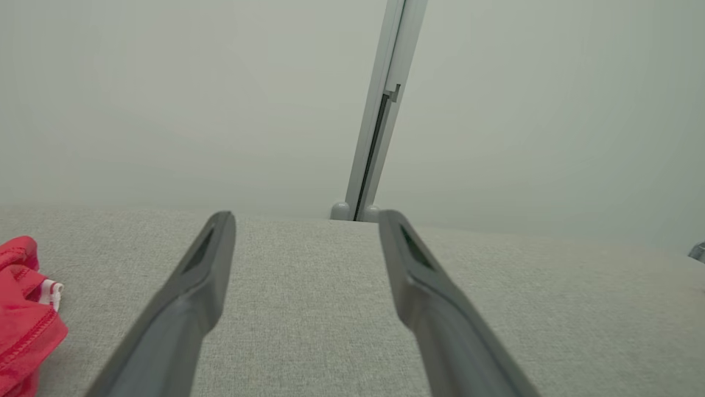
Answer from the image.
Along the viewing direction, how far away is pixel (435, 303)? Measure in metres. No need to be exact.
The depth is 0.07 metres.

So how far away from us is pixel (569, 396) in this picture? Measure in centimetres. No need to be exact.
I'd say 26 centimetres.

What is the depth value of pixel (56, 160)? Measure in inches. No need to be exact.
25 inches or so.

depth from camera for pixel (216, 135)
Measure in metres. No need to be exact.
Roughly 0.67 metres from the viewpoint.

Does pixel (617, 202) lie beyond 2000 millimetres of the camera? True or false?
False

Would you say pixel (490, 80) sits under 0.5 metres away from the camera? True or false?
False

